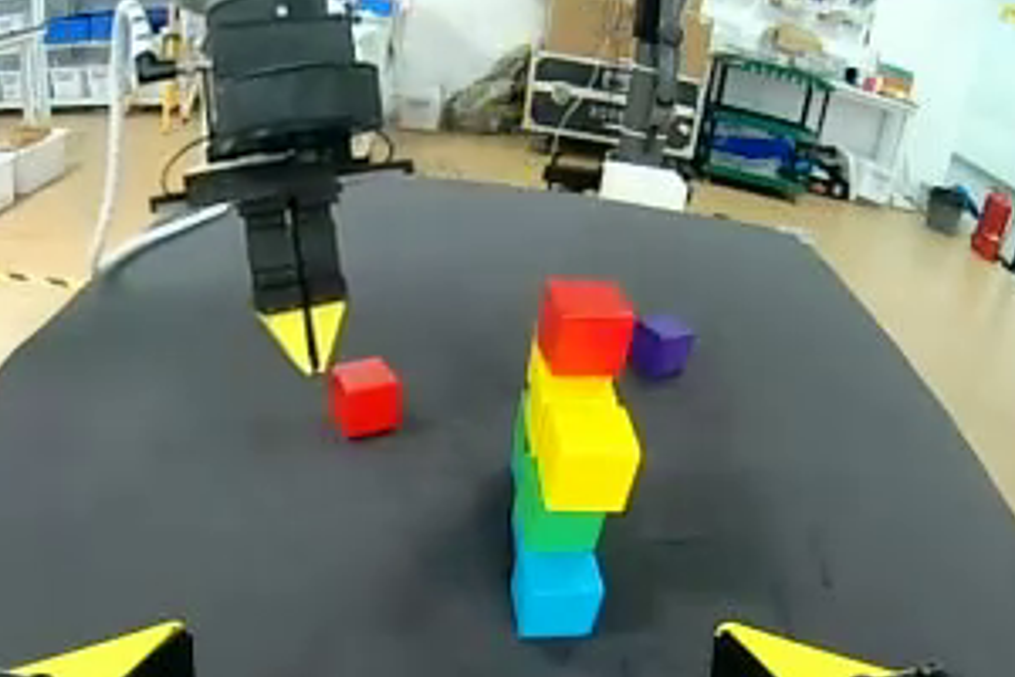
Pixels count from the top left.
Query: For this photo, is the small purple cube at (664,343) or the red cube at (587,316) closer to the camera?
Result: red cube
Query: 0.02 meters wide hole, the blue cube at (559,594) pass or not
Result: No
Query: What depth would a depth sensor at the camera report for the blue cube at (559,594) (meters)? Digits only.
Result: 0.27
